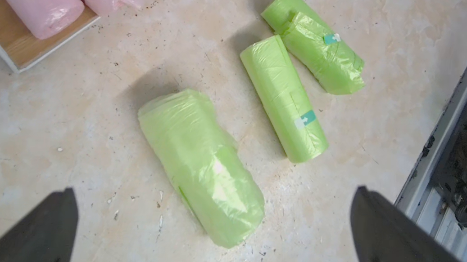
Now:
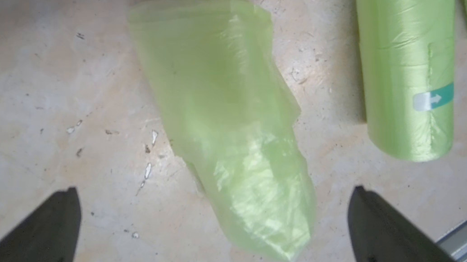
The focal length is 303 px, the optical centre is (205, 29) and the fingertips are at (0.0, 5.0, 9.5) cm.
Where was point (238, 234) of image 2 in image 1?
[221, 219]
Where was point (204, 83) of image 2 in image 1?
[182, 128]
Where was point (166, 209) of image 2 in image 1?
[178, 250]
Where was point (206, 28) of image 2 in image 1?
[177, 104]
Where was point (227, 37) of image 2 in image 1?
[188, 105]
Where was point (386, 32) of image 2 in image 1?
[269, 92]
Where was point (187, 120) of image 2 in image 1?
[177, 152]
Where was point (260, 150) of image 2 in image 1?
[217, 156]
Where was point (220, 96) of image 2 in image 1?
[190, 132]
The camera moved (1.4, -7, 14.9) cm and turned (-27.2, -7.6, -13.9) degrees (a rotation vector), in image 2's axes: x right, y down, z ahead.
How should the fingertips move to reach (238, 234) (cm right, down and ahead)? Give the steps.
In image 1: (221, 219)
Lens distortion: small
With the camera's turn undone = (221, 219) rotated by (27.2, 7.6, 13.9) degrees = (233, 60)
Parallax in y = 60 − 234 = -174 px
Pixels from centre = 60 − 29 = 31 px
Depth = (focal length × move down − pixels from centre × move ahead) ÷ parallax = (303 × (-7) − 31 × 14.9) ÷ (-174) = (-2121 − 461.9) ÷ (-174) = -2582.9 ÷ (-174) = 14.8 cm
Right of the camera ≈ 1.6 cm
Down from the camera ≈ 9.4 cm
Offset = (right, down, depth) − fingertips = (1.6, 9.4, 14.8) − (0.0, 5.0, 9.5) = (1.6, 4.4, 5.3) cm
Between the fingers? no
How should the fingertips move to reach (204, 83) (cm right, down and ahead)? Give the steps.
In image 1: (182, 128)
Lens distortion: small, but non-square pixels can throw off triangulation
Depth by eye ≈ 12.3 cm
Right of the camera = (x − centre x) × depth ÷ focal length = (204 − 205) × 12.3 ÷ 303 = 0.0 cm
Down from the camera = (y − centre y) × depth ÷ focal length = (83 − 29) × 12.3 ÷ 303 = 2.2 cm
Offset = (right, down, depth) − fingertips = (0.0, 2.2, 12.3) − (0.0, 5.0, 9.5) = (0.0, -2.8, 2.8) cm
Between the fingers? no
